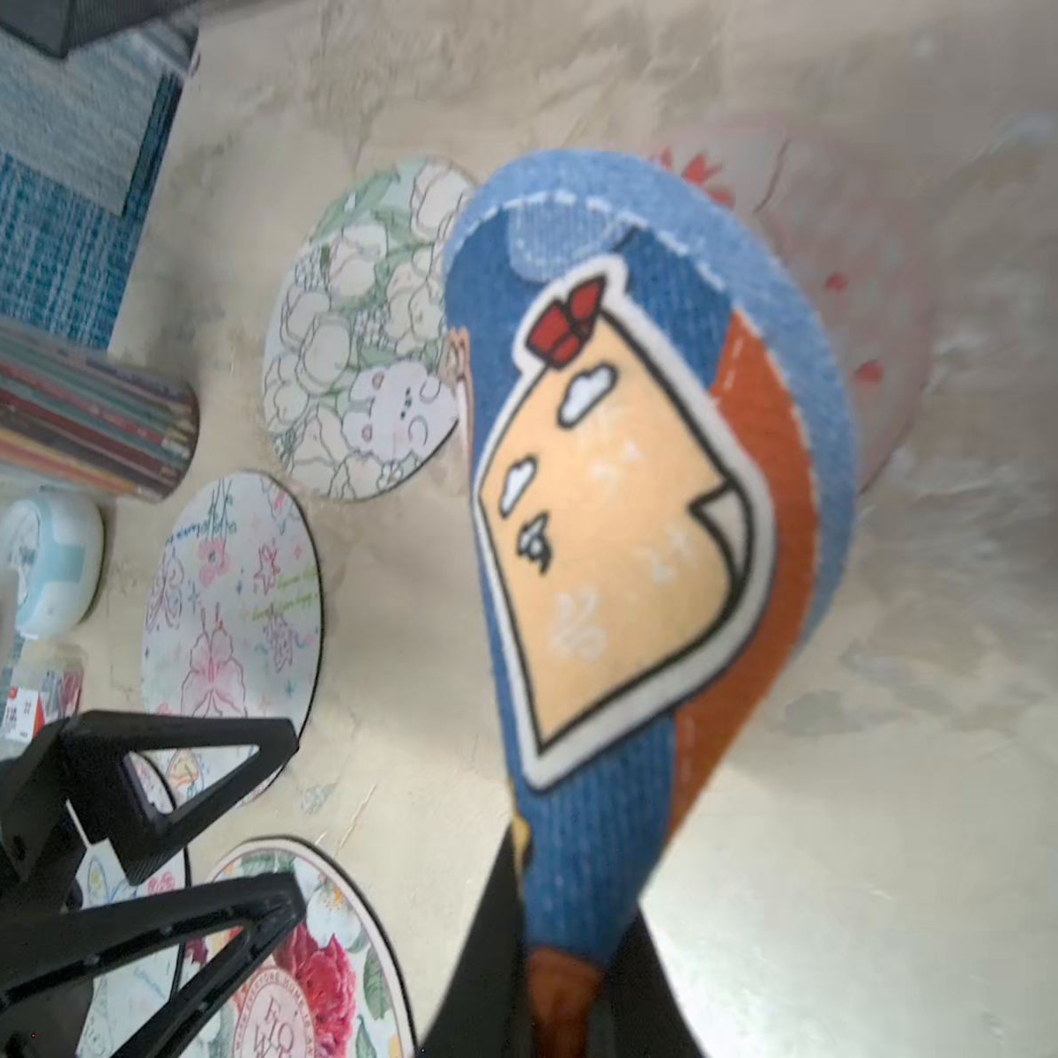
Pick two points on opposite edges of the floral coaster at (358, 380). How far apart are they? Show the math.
Actual size: about 18.1 cm
Edge pixels: (354, 499), (374, 174)
Size in the image = sqrt((374 - 354)^2 + (499 - 174)^2) = 326 px
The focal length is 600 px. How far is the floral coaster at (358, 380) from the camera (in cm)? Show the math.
Distance from the camera = focal length * actual size / size in the image = 600 * 18.1 / 326 = 33.3 cm
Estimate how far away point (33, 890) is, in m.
0.182
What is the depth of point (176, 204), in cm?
47.1
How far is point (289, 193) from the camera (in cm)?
39.5
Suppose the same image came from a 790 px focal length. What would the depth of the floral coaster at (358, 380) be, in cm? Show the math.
Distance from the camera = focal length * actual size / size in the image = 790 * 18.1 / 326 = 43.9 cm
